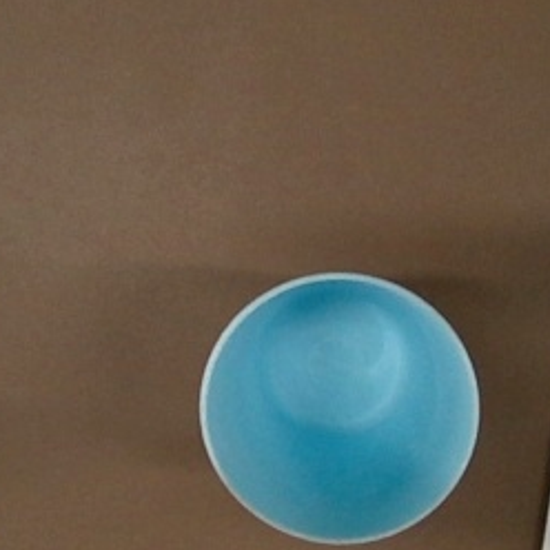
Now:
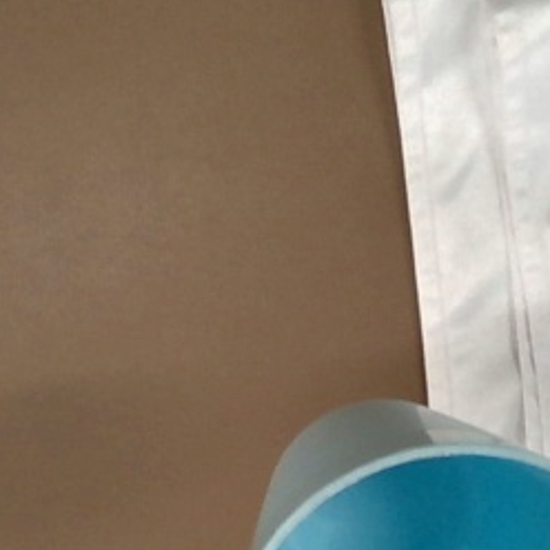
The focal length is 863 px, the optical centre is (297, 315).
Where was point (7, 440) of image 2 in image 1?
[37, 381]
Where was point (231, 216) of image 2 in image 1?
[378, 170]
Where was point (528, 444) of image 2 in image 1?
out of view
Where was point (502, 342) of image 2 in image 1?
out of view
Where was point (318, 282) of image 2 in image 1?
[463, 273]
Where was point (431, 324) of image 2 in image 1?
out of view
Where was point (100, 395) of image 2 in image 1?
[165, 352]
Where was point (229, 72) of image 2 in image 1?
out of view
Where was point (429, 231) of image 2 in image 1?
out of view
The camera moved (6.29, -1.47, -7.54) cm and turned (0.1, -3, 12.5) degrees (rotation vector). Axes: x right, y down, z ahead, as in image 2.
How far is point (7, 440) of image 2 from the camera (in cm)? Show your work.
Match in image 1: (37, 381)
Lens distortion: small
Without the rotation = (37, 381) rotated by (-0.1, 3, -12.5) degrees = (105, 431)
Disparity in x = 105 - 7 = 98 px
Pixels from centre = 105 - 297 = -192 px
Depth = (focal length * move right - pixels from centre * move ahead) / disparity = (863 * 6.29 - (-192) * (-7.54)) / 98 = (5428.27 - 1447.68) / 98 = 3980.59 / 98 = 40.6 cm
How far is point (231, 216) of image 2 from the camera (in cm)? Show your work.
Match in image 1: (378, 170)
Lens distortion: small
Without the rotation = (378, 170) rotated by (-0.1, 3, -12.5) degrees = (390, 152)
Disparity in x = 390 - 231 = 159 px
Pixels from centre = 390 - 297 = 93 px
Depth = (focal length * move right - pixels from centre * move ahead) / disparity = (863 * 6.29 - 93 * (-7.54)) / 159 = (5428.27 - (-701.22)) / 159 = 6129.49 / 159 = 38.6 cm
